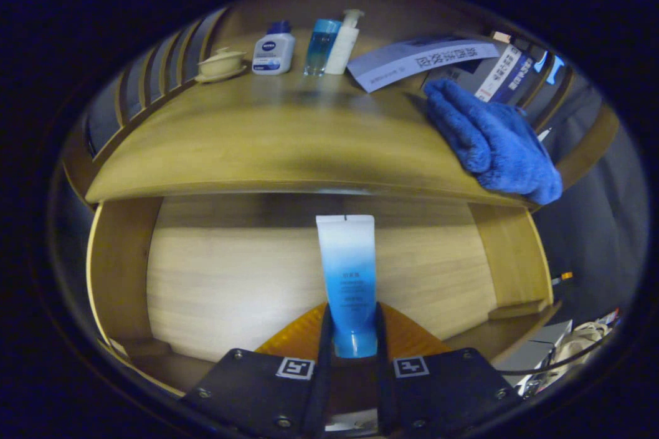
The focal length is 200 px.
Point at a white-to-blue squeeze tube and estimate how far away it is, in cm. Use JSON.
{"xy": [347, 273], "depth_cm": 12.7}
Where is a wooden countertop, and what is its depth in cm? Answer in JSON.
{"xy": [276, 147], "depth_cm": 12.8}
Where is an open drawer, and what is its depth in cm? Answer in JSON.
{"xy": [227, 278], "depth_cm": 16.9}
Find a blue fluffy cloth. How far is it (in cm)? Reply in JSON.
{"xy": [494, 144], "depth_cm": 13.1}
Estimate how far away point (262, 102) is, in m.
0.16
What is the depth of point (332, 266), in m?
0.13
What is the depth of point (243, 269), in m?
0.18
